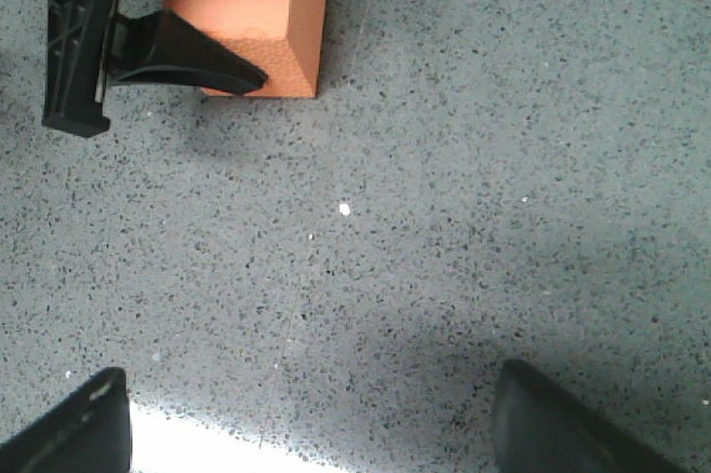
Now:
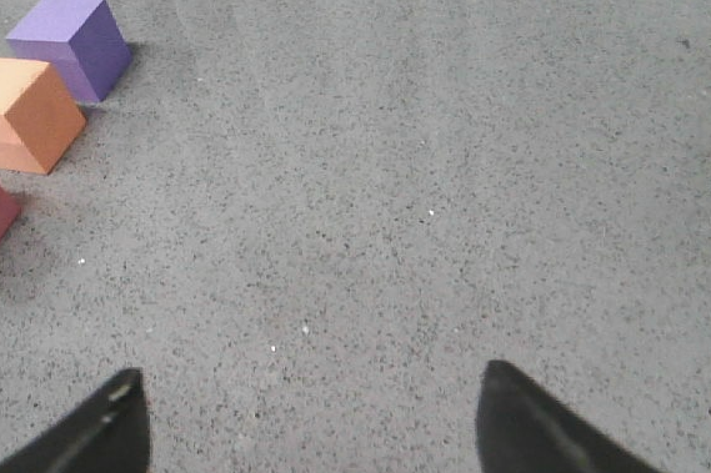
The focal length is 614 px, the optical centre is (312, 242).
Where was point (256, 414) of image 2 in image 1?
[302, 315]
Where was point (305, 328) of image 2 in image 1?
[344, 209]
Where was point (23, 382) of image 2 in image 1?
[35, 292]
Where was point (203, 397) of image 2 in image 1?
[239, 298]
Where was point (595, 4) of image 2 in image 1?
out of view
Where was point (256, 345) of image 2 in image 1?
[290, 232]
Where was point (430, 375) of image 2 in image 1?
[496, 256]
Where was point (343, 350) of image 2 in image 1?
[391, 232]
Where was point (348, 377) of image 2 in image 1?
[400, 265]
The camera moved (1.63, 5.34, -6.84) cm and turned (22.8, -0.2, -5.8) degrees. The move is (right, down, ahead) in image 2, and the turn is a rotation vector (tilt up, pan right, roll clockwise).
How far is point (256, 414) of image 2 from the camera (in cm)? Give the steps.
Match in image 1: (302, 315)
Lens distortion: small
Corrected for the turn = (302, 315) rotated by (-22.8, 0.2, 5.8) degrees = (281, 588)
Parallax in y = 588 − 414 = 174 px
Pixels from centre = 588 − 242 = 346 px
Depth = (focal length × move down − pixels from centre × move ahead) ÷ parallax = (614 × 5.34 − 346 × (-6.84)) ÷ 174 = (3278.76 − (-2366.64)) ÷ 174 = 5645.4 ÷ 174 = 32.4 cm
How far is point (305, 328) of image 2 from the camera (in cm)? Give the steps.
Match in image 1: (344, 209)
Lens distortion: small
Corrected for the turn = (344, 209) rotated by (-22.8, 0.2, 5.8) degrees = (339, 466)
Parallax in y = 466 − 328 = 138 px
Pixels from centre = 466 − 242 = 224 px
Depth = (focal length × move down − pixels from centre × move ahead) ÷ parallax = (614 × 5.34 − 224 × (-6.84)) ÷ 138 = (3278.76 − (-1532.16)) ÷ 138 = 4810.92 ÷ 138 = 34.9 cm
